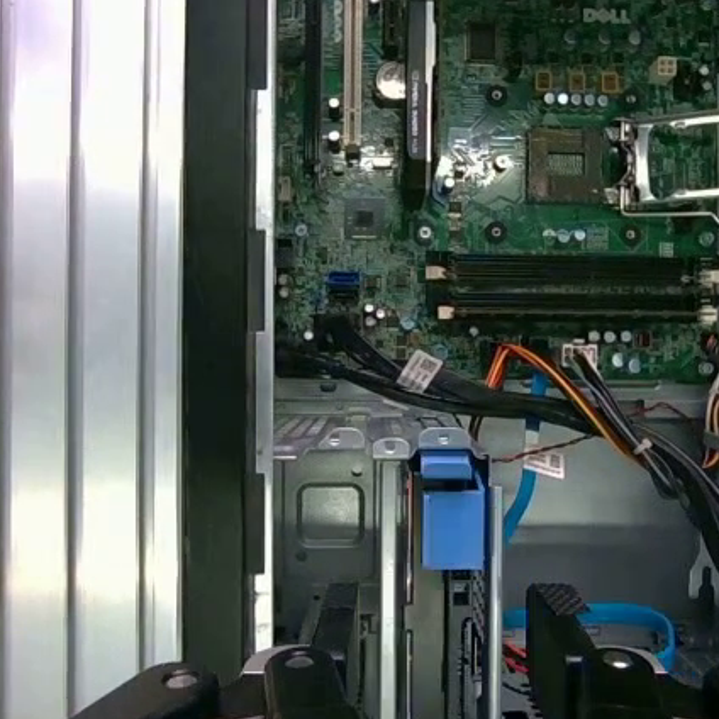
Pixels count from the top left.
From the image, the width of the blue bracket at pixel (453, 490) is estimated at 0.8 inches.
Physically, the blue bracket at pixel (453, 490) is about 1.6 inches in length.
Of the pair the blue bracket at pixel (453, 490) and the motherboard at pixel (458, 78), the one farther out is the motherboard.
